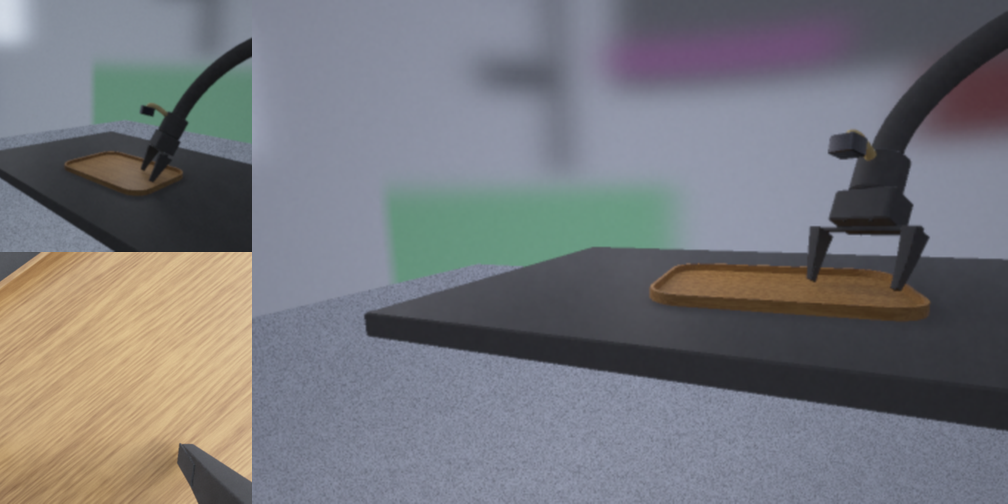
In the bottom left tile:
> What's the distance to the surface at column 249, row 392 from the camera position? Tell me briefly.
176 millimetres, roughly.
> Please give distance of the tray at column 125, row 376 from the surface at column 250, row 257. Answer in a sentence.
The distance is about 112 millimetres.
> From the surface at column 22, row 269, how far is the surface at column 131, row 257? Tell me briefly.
~70 millimetres
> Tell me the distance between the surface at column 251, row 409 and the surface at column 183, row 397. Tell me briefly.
Best guess: 37 millimetres.
